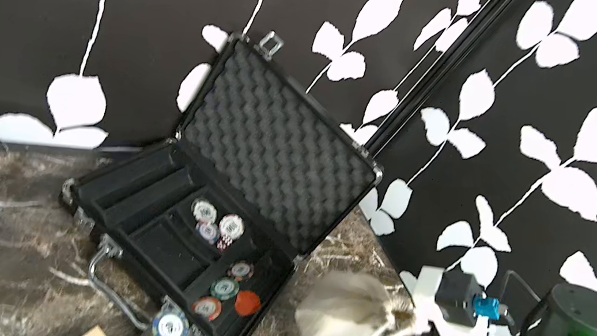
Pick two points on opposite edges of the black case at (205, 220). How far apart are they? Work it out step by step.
Actual span ≈ 33.0 cm
Edge pixels: (137, 282), (326, 113)
Span in the image = √((326 - 137)² + (282 - 113)²) = 254 px
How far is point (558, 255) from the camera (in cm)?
73.4
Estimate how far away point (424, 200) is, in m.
0.93
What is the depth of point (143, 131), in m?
0.65
